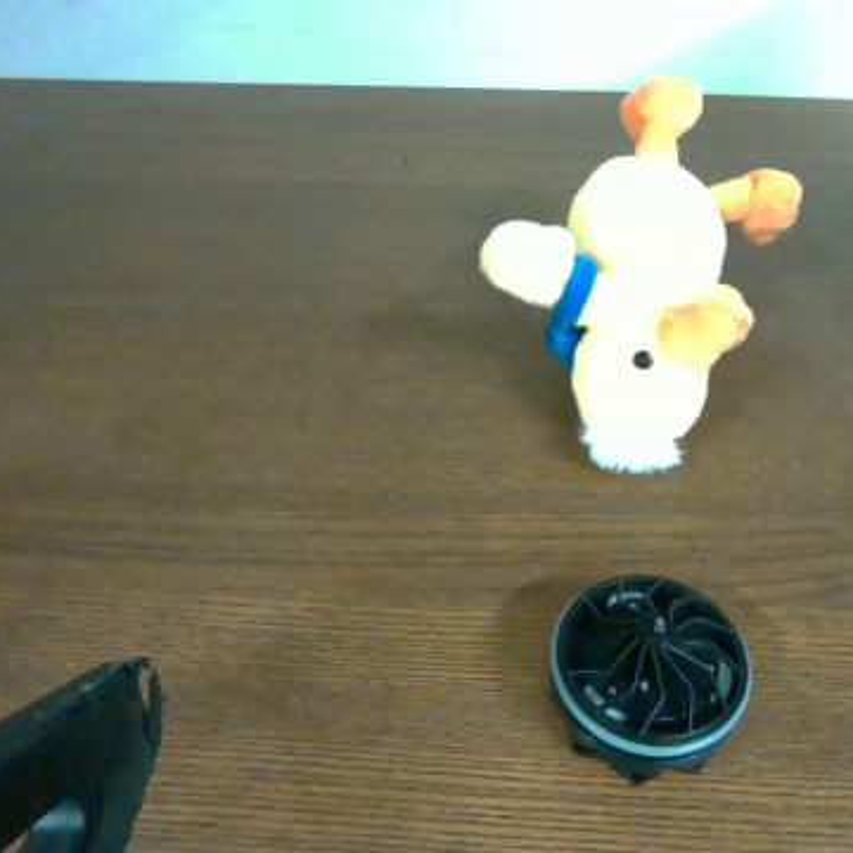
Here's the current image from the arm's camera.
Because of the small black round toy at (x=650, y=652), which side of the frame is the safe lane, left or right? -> left
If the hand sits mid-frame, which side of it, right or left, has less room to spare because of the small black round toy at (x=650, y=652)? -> right
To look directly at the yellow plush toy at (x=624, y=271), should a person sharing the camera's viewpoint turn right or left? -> right
